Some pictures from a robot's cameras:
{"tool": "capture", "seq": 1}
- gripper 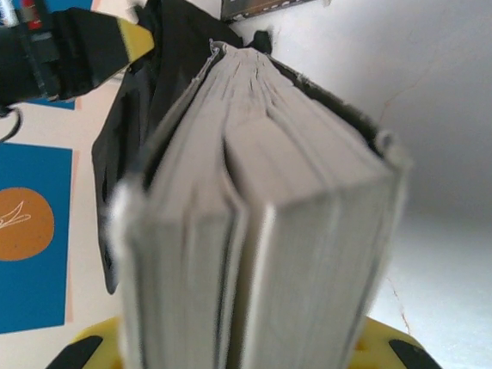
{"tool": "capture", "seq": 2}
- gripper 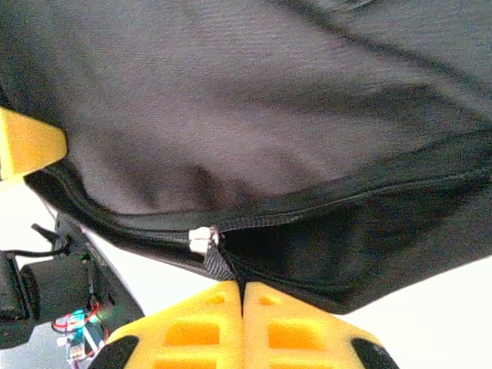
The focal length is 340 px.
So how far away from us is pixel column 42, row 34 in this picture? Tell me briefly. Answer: Approximately 15.3 centimeters.
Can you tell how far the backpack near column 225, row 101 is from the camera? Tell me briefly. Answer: 11.6 centimeters or so.
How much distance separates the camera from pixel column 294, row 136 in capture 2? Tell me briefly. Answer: 11.0 centimeters or so.
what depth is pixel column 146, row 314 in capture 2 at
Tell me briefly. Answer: Its depth is about 31.2 centimeters.
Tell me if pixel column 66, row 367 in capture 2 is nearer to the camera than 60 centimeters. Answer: yes
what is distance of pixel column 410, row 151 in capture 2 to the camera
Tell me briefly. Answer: Pixel column 410, row 151 in capture 2 sits about 10.0 centimeters away.
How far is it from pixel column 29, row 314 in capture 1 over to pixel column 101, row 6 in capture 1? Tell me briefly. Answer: Estimated: 67.8 centimeters.
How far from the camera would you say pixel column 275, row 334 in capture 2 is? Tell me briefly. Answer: Pixel column 275, row 334 in capture 2 sits about 7.2 centimeters away.
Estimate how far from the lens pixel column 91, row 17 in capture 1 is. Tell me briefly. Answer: It's 25.3 centimeters away.
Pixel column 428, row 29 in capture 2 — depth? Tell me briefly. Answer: It's about 7.9 centimeters away.
